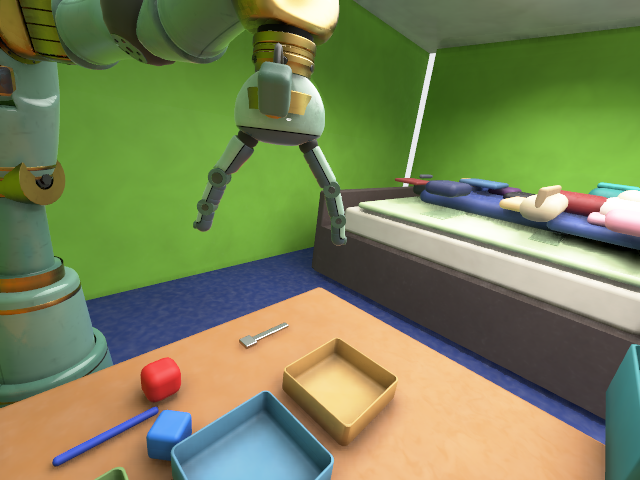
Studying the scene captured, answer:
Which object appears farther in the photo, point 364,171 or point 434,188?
point 364,171

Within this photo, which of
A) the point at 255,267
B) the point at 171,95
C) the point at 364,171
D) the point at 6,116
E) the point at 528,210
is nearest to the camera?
the point at 6,116

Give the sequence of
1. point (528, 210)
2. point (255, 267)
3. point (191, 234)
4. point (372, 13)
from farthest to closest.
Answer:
point (372, 13), point (255, 267), point (191, 234), point (528, 210)

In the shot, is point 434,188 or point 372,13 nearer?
point 434,188

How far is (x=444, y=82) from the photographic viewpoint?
13.166 feet

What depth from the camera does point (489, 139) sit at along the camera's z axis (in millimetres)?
3750

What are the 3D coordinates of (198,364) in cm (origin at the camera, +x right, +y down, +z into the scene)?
(-26.1, 26.7, 63.6)

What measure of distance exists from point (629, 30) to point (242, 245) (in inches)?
166.46

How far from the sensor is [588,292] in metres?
1.553

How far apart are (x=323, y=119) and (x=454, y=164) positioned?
442.0 cm

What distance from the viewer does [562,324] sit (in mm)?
1593

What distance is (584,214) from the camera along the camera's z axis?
2.075 metres

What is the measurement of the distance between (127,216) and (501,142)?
4069 mm

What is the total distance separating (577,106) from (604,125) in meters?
0.324

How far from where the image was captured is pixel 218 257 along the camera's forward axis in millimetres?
2727

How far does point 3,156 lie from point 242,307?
182.5 cm

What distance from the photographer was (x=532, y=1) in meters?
2.586

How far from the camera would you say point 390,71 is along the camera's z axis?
3716 mm

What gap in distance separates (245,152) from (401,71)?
441.3cm

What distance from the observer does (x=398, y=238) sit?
227.3cm

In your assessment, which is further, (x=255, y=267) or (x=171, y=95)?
(x=255, y=267)

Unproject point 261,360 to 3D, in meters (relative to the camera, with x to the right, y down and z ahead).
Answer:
(-0.132, 0.272, 0.669)

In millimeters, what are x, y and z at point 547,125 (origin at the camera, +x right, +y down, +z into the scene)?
(2564, -1290, 3340)
